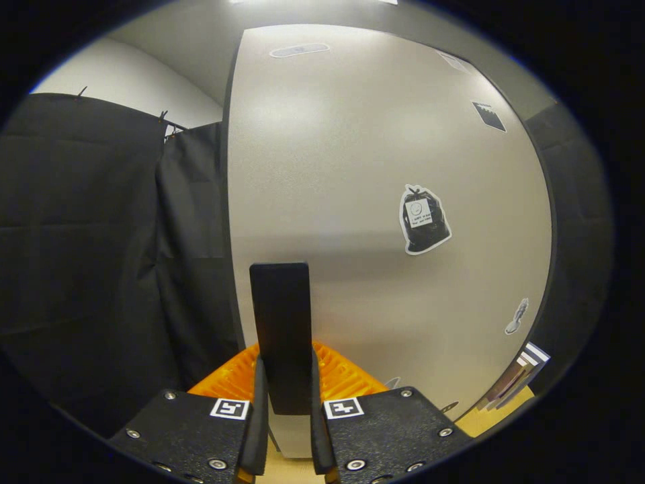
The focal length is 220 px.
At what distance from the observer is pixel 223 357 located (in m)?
0.706

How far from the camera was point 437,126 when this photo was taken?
0.139 meters

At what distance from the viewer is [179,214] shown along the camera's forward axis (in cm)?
74.1

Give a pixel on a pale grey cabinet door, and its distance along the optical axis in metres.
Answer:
[367, 154], 0.142 metres

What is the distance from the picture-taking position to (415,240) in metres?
0.145

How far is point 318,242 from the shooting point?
14.3 centimetres

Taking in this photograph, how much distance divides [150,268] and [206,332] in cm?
36.8

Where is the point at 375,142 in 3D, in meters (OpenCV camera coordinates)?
(0.040, -0.081, 0.141)

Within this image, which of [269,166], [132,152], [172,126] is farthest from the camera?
[172,126]

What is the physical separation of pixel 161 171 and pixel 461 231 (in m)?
1.082

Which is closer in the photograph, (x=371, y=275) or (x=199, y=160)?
(x=371, y=275)

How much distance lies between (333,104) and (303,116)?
0.090ft

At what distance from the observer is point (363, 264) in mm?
146

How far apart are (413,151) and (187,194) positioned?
35.06 inches

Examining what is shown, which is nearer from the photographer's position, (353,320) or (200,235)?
(353,320)

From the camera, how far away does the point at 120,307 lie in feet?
1.655

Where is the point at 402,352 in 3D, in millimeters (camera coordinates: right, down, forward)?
(69, 102, 152)

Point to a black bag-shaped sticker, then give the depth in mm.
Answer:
(424, 220), 144 mm

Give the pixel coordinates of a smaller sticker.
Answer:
(517,316)

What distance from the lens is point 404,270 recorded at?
0.481ft
